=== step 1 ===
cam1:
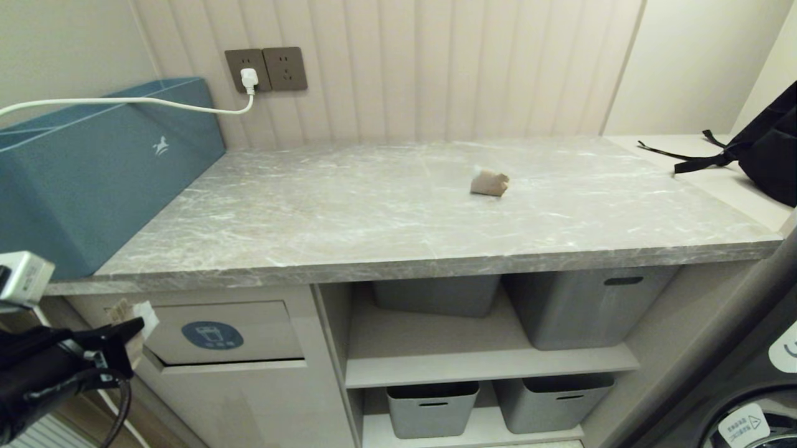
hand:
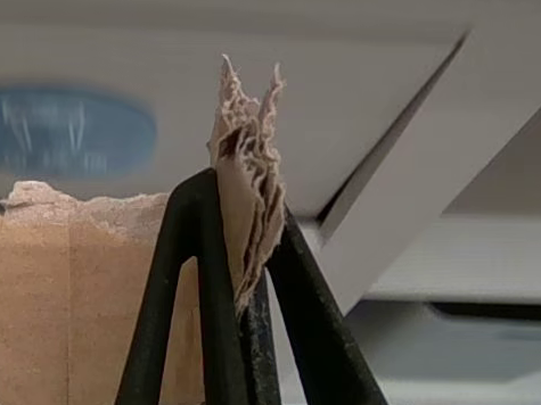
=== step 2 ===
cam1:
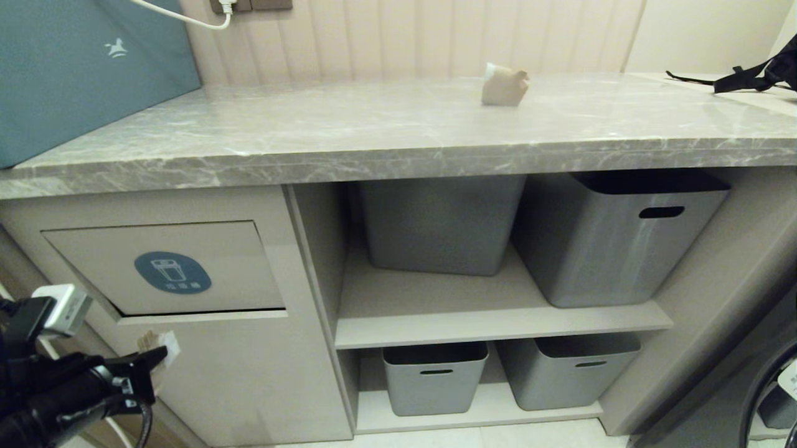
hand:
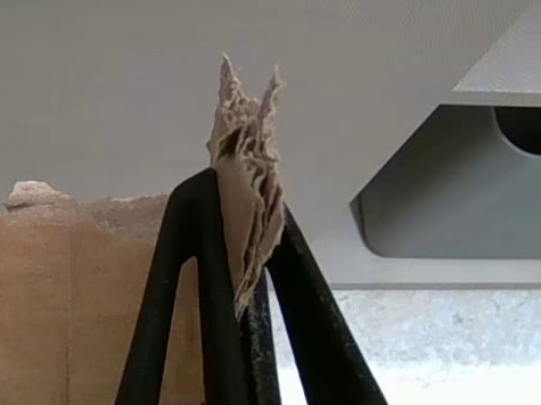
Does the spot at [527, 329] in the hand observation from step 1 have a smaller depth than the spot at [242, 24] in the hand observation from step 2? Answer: No
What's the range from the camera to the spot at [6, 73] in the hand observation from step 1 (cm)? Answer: 28.1
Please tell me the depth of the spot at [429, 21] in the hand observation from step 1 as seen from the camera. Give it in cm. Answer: 27.2
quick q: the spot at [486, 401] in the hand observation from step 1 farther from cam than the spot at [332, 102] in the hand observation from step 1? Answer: Yes
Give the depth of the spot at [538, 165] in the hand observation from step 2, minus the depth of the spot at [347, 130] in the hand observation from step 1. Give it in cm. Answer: 21.1
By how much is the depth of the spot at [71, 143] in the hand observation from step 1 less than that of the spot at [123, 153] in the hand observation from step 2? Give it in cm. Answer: 6.6
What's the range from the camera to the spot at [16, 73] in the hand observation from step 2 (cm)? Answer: 32.4
